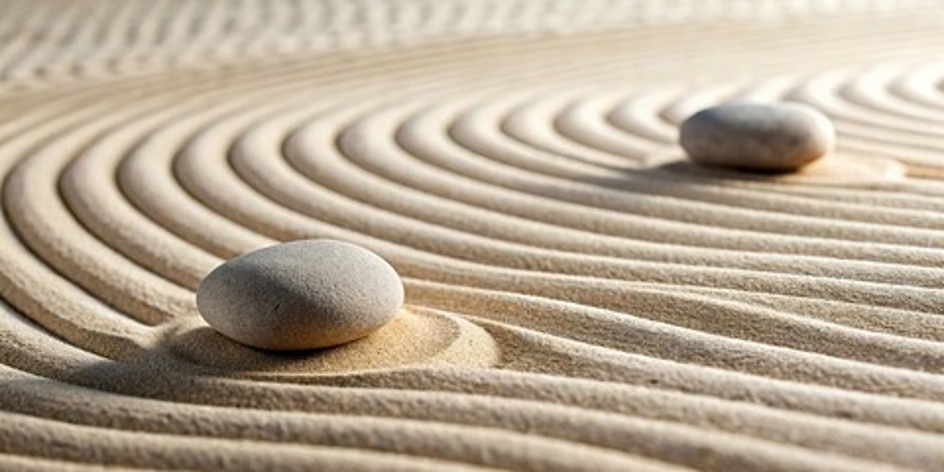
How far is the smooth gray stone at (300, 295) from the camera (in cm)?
38.7
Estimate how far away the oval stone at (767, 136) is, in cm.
55.5
